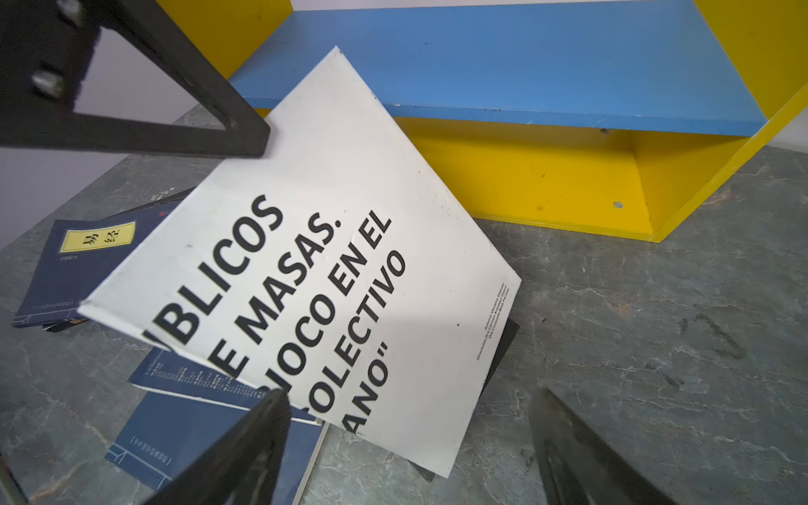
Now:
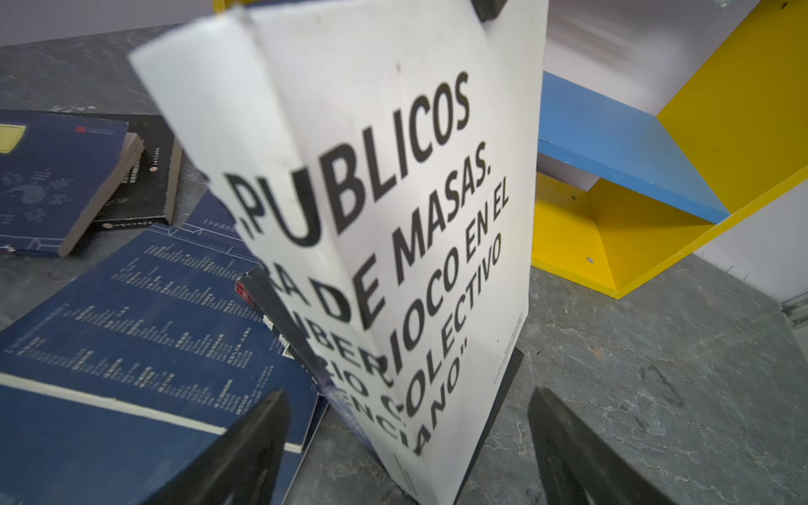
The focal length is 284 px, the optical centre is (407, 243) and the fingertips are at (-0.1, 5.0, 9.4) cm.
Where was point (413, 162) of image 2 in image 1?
[232, 277]
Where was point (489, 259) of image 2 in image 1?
[387, 276]
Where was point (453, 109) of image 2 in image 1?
[259, 224]
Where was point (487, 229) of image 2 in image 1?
[367, 259]
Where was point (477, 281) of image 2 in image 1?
[373, 299]
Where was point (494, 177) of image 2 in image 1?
[351, 223]
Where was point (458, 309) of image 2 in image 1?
[353, 329]
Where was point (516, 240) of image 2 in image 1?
[434, 243]
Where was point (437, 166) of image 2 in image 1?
[260, 264]
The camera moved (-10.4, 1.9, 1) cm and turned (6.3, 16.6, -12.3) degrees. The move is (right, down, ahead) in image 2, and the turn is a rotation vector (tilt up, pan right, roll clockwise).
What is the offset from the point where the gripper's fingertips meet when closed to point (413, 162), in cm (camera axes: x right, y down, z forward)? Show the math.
Same point in image 1: (232, 277)
Lens distortion: small
Corrected for the turn = (232, 277) rotated by (-6.3, -16.6, 12.3) degrees = (77, 263)
Shift in x = 77 - 413 = -336 px
Pixels from centre = 77 - 407 = -330 px
Depth = (focal length * move right - pixels from centre * move ahead) / shift = (284 * (-10.4) - (-330) * 1) / (-336) = (-2953.6 - (-330)) / (-336) = -2623.6 / (-336) = 7.8 cm
Right of the camera = (x - centre x) * depth / focal length = (413 - 407) * 7.8 / 284 = 0.2 cm
Down from the camera = (y - centre y) * depth / focal length = (162 - 243) * 7.8 / 284 = -2.2 cm
From the fingertips = (right, down, depth) - fingertips = (0.2, -2.2, 7.8) - (-0.1, 5.0, 9.4) = (0.3, -7.2, -1.6) cm
Between the fingers? no
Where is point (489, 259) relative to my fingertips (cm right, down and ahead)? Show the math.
Same point in image 1: (387, 276)
Lens distortion: small
Corrected for the turn = (387, 276) rotated by (-6.3, -16.6, 12.3) degrees = (288, 297)
Shift in x = 288 - 489 = -201 px
Pixels from centre = 288 - 407 = -119 px
Depth = (focal length * move right - pixels from centre * move ahead) / shift = (284 * (-10.4) - (-119) * 1) / (-201) = (-2953.6 - (-119)) / (-201) = -2834.6 / (-201) = 14.1 cm
Right of the camera = (x - centre x) * depth / focal length = (489 - 407) * 14.1 / 284 = 4.1 cm
Down from the camera = (y - centre y) * depth / focal length = (259 - 243) * 14.1 / 284 = 0.8 cm
From the fingertips = (right, down, depth) - fingertips = (4.1, 0.8, 14.1) - (-0.1, 5.0, 9.4) = (4.2, -4.2, 4.7) cm
Between the fingers? no
